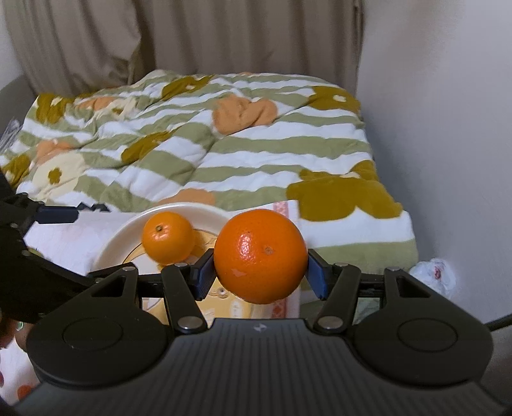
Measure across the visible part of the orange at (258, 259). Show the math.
Actual span ≈ 4.9 cm
Edge pixels: (238, 296), (283, 215)
Span in pixels = √((283 - 238)² + (296 - 215)²) = 93 px
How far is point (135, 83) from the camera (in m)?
1.062
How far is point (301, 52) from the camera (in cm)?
109.8
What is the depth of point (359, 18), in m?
0.784
